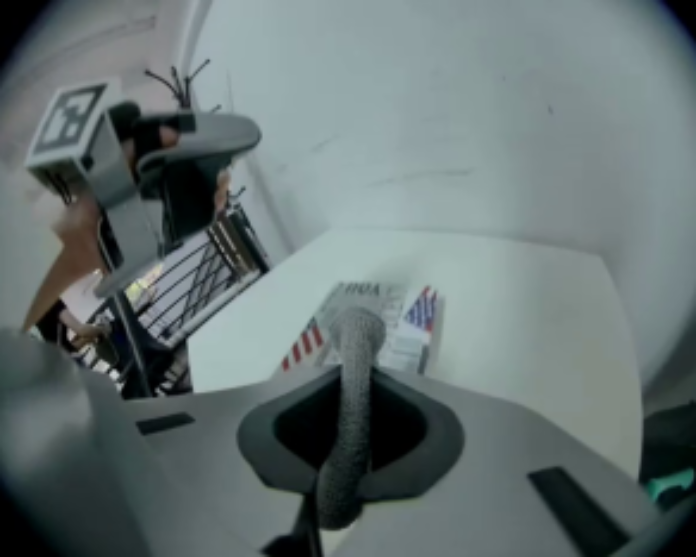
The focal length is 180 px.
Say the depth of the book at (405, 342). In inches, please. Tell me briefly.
7.3 in or so.
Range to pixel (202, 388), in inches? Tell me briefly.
About 9.7 in from the camera.
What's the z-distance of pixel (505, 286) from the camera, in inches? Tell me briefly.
Depth: 8.7 in.
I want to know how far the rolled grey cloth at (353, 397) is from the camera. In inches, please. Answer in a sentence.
It's 3.2 in away.
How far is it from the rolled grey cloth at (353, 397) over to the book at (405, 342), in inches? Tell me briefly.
Best guess: 4.7 in.
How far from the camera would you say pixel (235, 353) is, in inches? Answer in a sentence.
The depth is 11.7 in.
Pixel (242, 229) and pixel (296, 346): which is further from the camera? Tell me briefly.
pixel (242, 229)
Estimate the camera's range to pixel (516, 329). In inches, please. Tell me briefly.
6.6 in, roughly.
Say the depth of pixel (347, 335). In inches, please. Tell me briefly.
Close to 4.1 in.
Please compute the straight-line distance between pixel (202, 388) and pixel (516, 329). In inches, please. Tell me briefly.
19.5 in or so.
